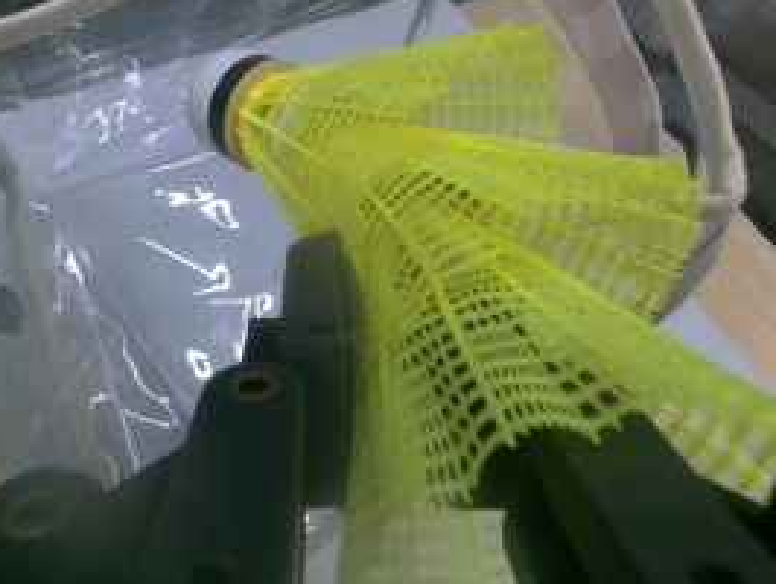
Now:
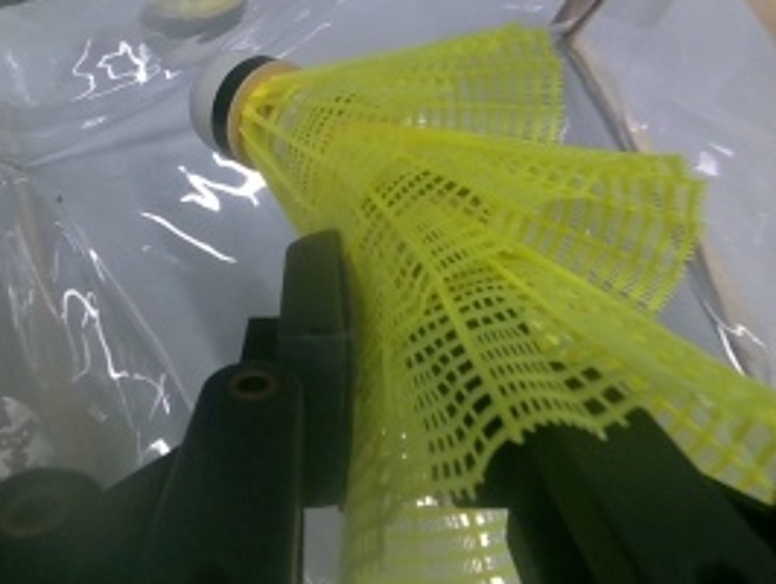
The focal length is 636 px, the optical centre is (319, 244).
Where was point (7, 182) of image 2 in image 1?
[15, 211]
